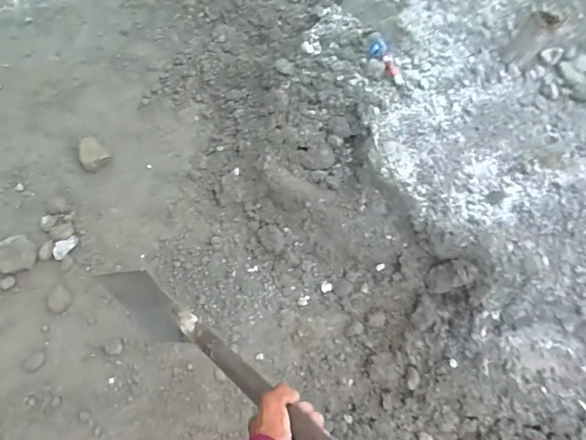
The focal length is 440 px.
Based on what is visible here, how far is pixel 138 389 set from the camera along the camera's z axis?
1180 mm

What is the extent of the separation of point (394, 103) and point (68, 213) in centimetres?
110.4

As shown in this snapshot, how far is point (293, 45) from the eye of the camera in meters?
1.543

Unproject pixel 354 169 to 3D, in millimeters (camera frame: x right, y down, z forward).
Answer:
(186, -155, 1392)

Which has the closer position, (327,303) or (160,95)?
(327,303)

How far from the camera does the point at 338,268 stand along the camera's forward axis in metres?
1.371

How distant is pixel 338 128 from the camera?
4.566ft

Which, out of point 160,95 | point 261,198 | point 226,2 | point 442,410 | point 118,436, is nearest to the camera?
point 118,436

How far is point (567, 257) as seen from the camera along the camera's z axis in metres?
1.349

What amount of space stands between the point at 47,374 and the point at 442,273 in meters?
1.143

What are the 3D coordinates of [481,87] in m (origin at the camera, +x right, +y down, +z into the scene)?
(0.634, -0.453, 1.585)

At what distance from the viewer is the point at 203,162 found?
1.507 metres

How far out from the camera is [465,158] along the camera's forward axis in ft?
4.528

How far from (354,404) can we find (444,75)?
1.113m

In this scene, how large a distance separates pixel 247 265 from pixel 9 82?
3.735 feet

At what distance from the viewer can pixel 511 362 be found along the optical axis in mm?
1327

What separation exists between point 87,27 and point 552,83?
1816 mm

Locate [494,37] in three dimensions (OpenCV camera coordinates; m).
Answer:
(0.770, -0.708, 1.811)

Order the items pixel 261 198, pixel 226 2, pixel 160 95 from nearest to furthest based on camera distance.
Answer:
pixel 261 198
pixel 160 95
pixel 226 2

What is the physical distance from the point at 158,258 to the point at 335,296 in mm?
566

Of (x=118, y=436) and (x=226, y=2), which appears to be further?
(x=226, y=2)

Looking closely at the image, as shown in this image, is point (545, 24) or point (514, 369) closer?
point (514, 369)

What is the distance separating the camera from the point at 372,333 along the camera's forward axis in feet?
4.478
